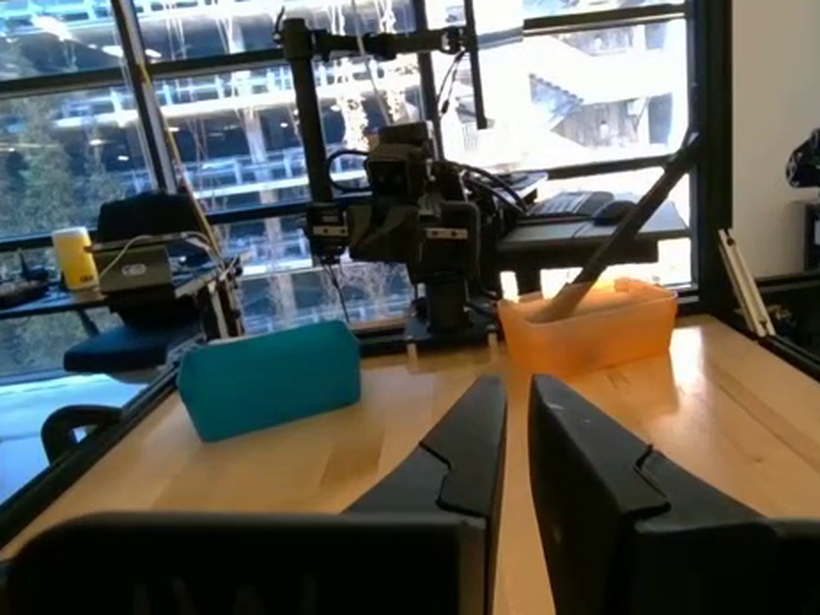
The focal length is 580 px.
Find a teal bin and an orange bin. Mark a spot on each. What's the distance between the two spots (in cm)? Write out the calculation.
Teal bin: at (263, 381), depth ~ 59.2 cm
Orange bin: at (617, 328), depth ~ 64.6 cm
Gap in the image plane ~ 38.4 cm
Depth gap = 64.6 - 59.2 = 5.4 cm
Straight-line distance = sqrt(gap in the image plane**2 + depth gap**2) = sqrt(38.4**2 + 5.4**2) = 38.8 cm
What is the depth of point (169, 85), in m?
3.01
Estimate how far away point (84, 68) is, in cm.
294.8
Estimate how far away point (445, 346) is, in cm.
78.0
